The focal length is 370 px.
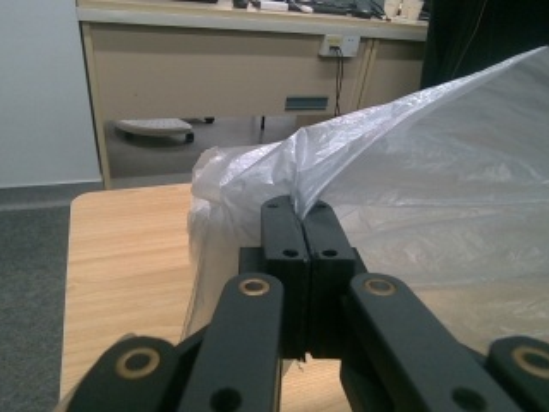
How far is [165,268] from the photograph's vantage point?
36.1 cm

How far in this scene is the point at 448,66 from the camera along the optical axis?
1473 mm

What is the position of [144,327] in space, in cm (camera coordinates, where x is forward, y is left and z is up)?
(30.0, 10.7, -9.9)

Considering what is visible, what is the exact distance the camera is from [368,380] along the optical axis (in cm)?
6.9

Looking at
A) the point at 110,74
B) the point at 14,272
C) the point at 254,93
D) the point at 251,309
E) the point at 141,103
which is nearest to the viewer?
the point at 251,309

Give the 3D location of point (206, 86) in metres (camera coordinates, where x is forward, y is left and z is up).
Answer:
(1.459, 0.270, 0.471)

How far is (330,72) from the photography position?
1615mm

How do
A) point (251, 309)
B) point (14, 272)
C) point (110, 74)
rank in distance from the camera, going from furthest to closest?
point (110, 74), point (14, 272), point (251, 309)

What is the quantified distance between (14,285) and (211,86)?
3.183 ft

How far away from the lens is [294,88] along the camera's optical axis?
1600mm

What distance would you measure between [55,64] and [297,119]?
4.639 ft

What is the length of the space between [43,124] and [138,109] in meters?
0.33

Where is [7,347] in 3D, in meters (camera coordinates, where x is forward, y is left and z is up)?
(0.897, 0.672, -0.357)

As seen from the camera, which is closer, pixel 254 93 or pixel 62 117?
pixel 62 117

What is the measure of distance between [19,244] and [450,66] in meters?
1.69

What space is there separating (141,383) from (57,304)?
117.0cm

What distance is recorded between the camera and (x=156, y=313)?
12.37 inches

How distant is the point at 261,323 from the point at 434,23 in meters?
1.66

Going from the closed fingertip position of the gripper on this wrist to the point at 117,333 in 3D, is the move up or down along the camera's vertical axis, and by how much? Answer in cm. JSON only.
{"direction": "down", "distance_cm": 9.5}

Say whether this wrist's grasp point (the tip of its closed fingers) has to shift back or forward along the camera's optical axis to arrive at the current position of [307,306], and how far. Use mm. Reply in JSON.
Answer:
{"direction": "back", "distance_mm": 30}

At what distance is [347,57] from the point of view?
1597 millimetres

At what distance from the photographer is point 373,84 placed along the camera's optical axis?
1721 mm

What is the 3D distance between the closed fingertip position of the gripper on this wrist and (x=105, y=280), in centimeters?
28.2

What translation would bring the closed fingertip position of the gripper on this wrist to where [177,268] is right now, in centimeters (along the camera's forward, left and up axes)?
(25.0, 10.0, -5.4)

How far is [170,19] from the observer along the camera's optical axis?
1246 millimetres

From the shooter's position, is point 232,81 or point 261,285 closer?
point 261,285

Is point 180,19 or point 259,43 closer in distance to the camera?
point 180,19
